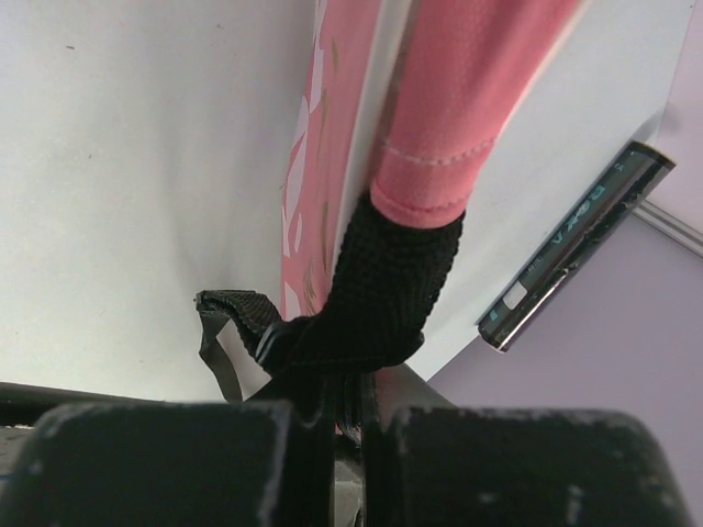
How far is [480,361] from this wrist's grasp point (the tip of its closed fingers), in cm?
81.4

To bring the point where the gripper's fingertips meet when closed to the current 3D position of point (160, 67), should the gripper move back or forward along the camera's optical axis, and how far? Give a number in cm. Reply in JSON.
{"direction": "forward", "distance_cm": 6.8}

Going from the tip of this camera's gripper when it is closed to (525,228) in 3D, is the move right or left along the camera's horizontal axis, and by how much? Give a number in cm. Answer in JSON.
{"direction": "right", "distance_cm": 24.7}

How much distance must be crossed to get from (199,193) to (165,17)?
0.105 metres

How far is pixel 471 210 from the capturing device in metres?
0.496

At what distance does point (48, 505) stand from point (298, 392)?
5.5 cm

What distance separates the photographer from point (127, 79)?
8.36 inches

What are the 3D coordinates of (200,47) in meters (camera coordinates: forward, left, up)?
(0.221, 0.082, 0.116)

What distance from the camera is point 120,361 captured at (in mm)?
338

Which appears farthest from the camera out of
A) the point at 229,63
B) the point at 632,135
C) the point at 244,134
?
the point at 632,135

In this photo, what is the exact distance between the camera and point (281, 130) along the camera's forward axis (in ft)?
0.927

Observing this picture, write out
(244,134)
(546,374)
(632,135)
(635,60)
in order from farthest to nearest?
1. (546,374)
2. (632,135)
3. (635,60)
4. (244,134)

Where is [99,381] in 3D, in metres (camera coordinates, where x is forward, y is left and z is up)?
(0.339, 0.205, -0.089)

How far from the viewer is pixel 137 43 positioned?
0.205 meters

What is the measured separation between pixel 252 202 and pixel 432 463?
0.295 m

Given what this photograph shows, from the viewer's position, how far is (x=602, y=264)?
2.844 feet

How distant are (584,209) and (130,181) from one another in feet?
2.123

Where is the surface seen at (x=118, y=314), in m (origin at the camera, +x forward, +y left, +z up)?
(0.305, 0.171, -0.032)

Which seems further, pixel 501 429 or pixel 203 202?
pixel 203 202

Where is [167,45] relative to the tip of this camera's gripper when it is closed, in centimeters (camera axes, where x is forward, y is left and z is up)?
(6.3, 9.3, 13.0)

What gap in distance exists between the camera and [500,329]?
754 millimetres

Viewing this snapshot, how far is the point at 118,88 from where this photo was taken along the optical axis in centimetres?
21.2

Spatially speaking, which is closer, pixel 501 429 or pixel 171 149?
pixel 501 429

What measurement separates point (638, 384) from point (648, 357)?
54 mm

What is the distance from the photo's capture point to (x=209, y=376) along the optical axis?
420 millimetres

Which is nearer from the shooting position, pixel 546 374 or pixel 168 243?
pixel 168 243

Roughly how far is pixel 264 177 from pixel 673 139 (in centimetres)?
67.9
